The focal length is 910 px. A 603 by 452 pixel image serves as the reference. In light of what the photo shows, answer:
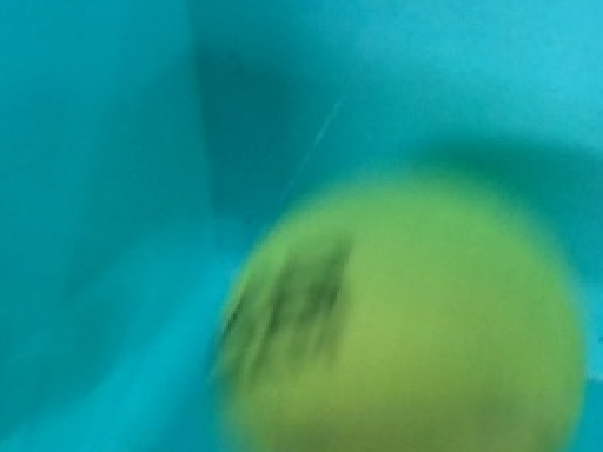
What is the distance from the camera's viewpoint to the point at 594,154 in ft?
0.570

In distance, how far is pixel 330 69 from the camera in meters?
0.183

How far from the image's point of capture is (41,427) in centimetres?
18.6

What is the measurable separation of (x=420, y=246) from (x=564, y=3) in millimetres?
53

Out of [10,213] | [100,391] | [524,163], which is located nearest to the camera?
[10,213]

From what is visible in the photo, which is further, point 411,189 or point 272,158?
point 272,158

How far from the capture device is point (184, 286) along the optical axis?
223 mm

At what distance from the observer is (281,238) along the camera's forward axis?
18.5 centimetres

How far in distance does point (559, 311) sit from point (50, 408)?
0.102 m

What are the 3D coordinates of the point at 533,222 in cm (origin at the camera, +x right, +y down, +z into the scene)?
(5.0, -0.1, 19.2)

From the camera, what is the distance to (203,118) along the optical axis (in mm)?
206

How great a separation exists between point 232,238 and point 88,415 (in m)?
0.054

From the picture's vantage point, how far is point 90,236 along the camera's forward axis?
0.598 ft

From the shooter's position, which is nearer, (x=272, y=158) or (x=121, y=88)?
(x=121, y=88)

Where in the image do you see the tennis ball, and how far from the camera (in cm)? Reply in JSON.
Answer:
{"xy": [408, 373], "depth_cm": 16.8}

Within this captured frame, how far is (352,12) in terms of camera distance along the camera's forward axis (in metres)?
0.172

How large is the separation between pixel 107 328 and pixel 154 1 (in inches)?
2.68

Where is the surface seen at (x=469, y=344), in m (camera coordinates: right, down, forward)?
(0.032, 0.022, 0.170)
